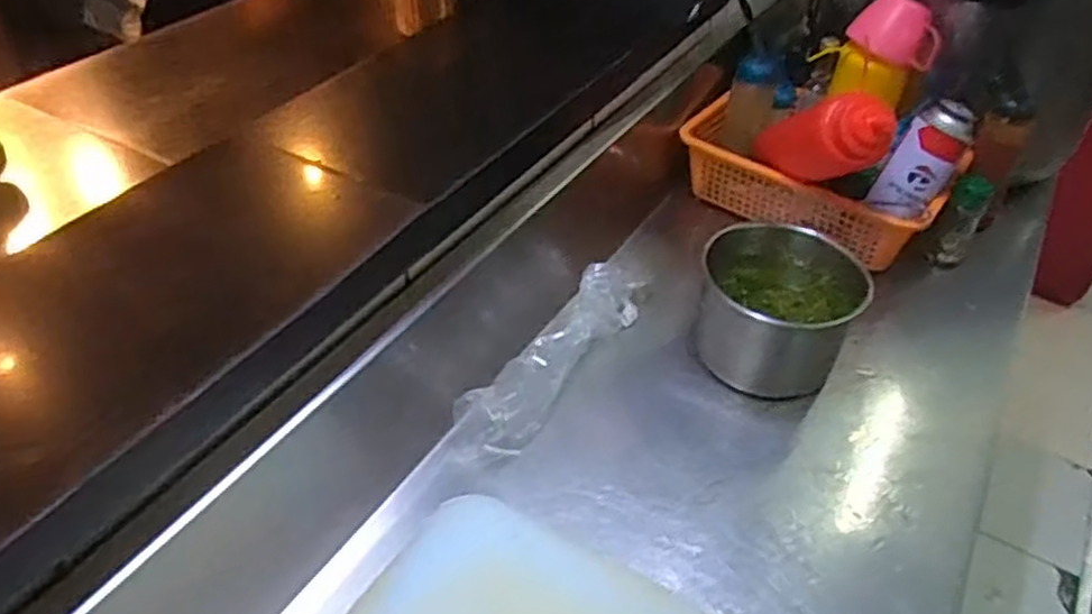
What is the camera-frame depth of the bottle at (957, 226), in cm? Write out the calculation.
Edge pixels: (981, 174), (941, 268)
Physical span parallel to the image plane ~ 11.8 cm
Apparent span = sqrt((981 - 941)**2 + (268 - 174)**2) = 102 px
Focal length ~ 830 px
Distance from the camera = focal length * physical span / apparent span = 830 * 11.8 / 102 = 96.0 cm
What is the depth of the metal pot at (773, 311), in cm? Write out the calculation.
Edge pixels: (699, 300), (872, 300)
Physical span parallel to the image plane ~ 17.0 cm
Apparent span = 872 - 699 = 173 px
Distance from the camera = focal length * physical span / apparent span = 830 * 17.0 / 173 = 81.6 cm
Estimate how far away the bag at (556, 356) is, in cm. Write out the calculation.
Edge pixels: (643, 274), (460, 460)
Physical span parallel to the image plane ~ 25.2 cm
Apparent span = sqrt((643 - 460)**2 + (460 - 274)**2) = 261 px
Distance from the camera = focal length * physical span / apparent span = 830 * 25.2 / 261 = 80.1 cm
